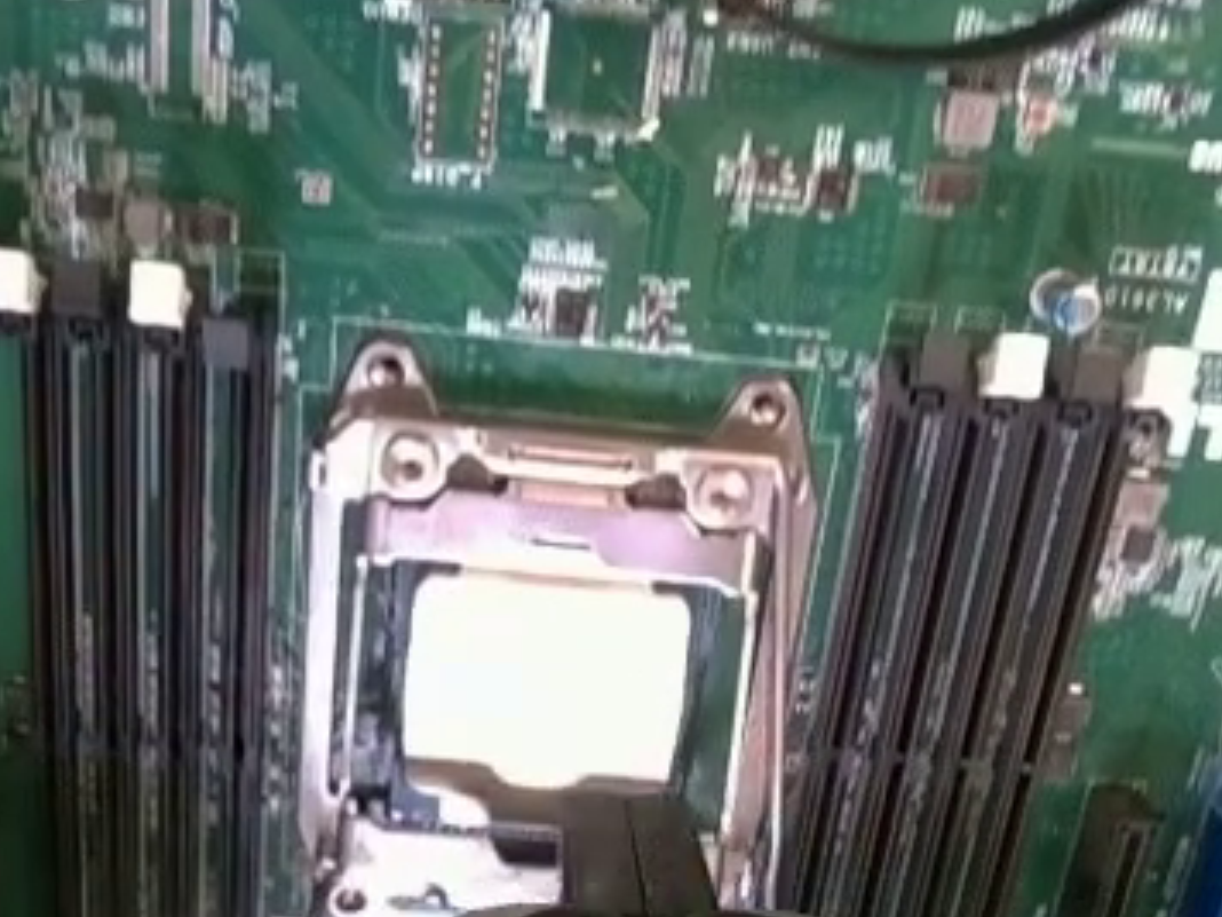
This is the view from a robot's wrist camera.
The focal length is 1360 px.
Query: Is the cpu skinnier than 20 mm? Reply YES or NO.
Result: NO.
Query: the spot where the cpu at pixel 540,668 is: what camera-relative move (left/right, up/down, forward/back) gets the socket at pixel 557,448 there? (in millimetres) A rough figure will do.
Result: Left by 2 mm, then down by 34 mm, then forward by 9 mm.
